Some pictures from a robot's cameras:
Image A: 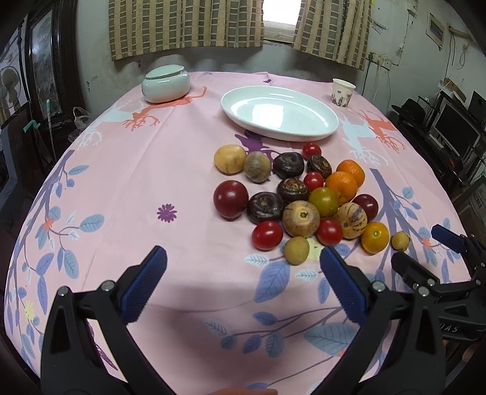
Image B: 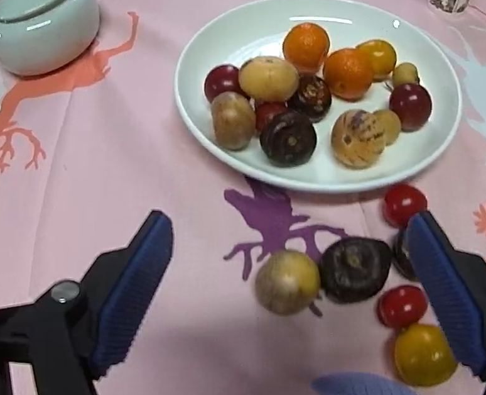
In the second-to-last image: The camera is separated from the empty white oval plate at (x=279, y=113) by 38.7cm.
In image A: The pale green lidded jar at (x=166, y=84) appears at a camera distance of 38.3cm.
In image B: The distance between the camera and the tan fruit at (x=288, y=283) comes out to 22.5cm.
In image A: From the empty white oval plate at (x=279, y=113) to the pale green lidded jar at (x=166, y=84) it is 29.0cm.
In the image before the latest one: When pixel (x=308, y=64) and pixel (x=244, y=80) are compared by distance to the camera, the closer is pixel (x=244, y=80).
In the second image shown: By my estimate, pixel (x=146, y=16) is 41.1cm from the camera.
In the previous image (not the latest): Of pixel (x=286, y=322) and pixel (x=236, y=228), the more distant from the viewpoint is pixel (x=236, y=228).
